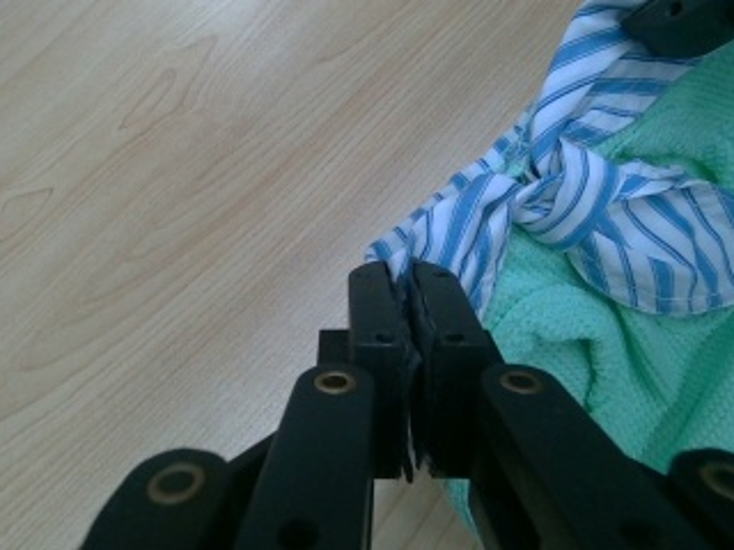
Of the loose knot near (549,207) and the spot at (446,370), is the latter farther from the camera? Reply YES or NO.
NO
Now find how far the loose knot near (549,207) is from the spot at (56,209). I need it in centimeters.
18.8
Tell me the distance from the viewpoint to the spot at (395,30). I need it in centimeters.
22.2
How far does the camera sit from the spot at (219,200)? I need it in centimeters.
19.6
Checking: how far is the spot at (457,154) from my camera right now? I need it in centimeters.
20.0
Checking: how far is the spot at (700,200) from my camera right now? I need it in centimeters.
11.9
